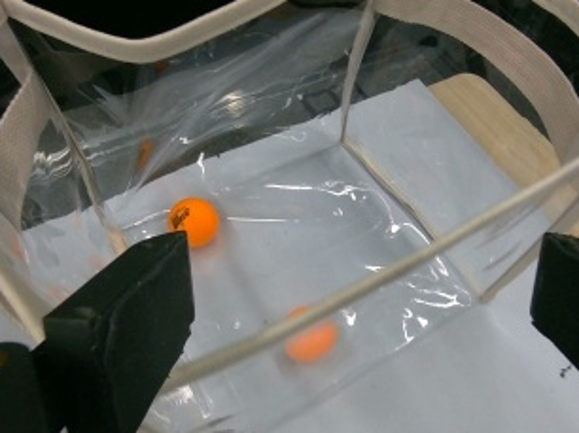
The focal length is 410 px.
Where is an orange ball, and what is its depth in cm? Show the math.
Pixel: (192, 214)
Edges: (176, 203), (214, 237)
Apparent size = sqrt((214 - 176)^2 + (237 - 203)^2) = 51 px
Real size: about 4.4 cm
Depth = focal length * real size / apparent size = 410 * 4.4 / 51 = 35.4 cm
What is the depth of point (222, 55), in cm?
23.0
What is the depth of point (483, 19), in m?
0.250
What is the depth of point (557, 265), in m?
0.083
